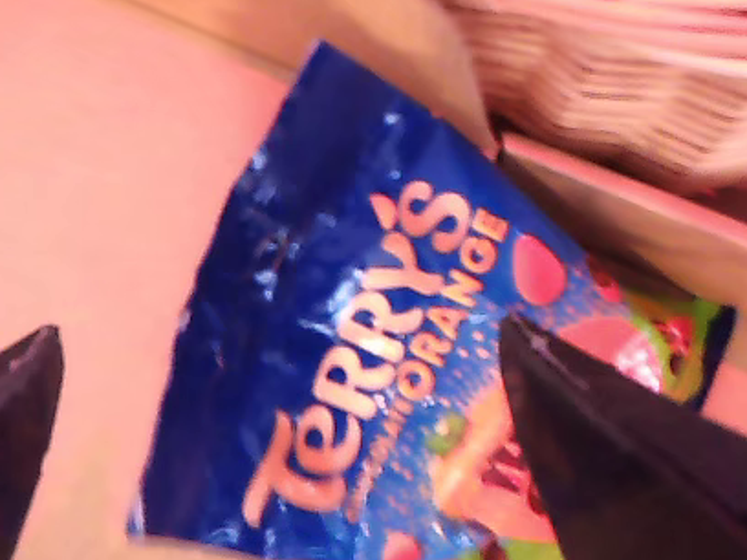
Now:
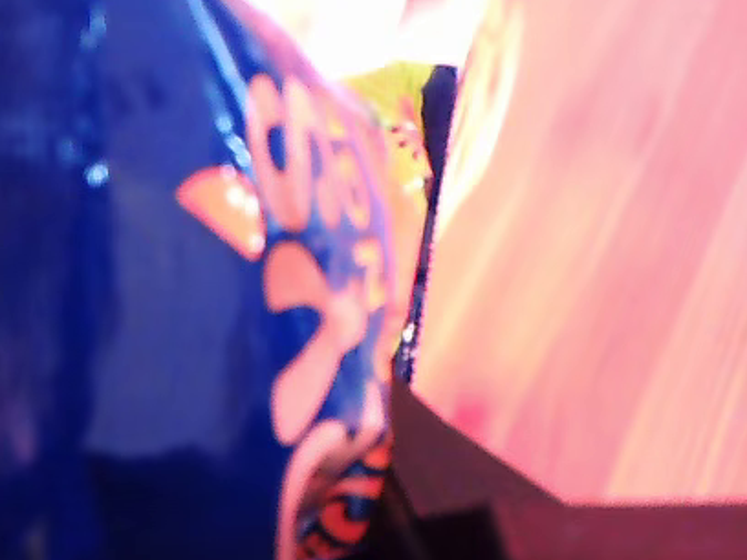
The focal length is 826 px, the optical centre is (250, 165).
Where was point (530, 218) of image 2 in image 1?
out of view
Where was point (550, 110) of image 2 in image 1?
out of view
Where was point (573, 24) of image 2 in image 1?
out of view
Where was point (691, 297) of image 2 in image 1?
out of view
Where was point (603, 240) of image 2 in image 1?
out of view
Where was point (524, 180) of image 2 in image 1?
out of view
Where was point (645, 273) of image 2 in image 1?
out of view
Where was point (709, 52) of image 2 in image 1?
out of view
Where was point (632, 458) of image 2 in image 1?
out of view
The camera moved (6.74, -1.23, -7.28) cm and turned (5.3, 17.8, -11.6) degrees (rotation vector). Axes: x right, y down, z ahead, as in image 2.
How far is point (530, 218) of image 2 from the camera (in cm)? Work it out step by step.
Same point in image 1: out of view, so can't triangulate
Estimated depth ≈ 39.4 cm
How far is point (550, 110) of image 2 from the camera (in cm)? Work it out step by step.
Same point in image 1: out of view, so can't triangulate
Estimated depth ≈ 41.6 cm
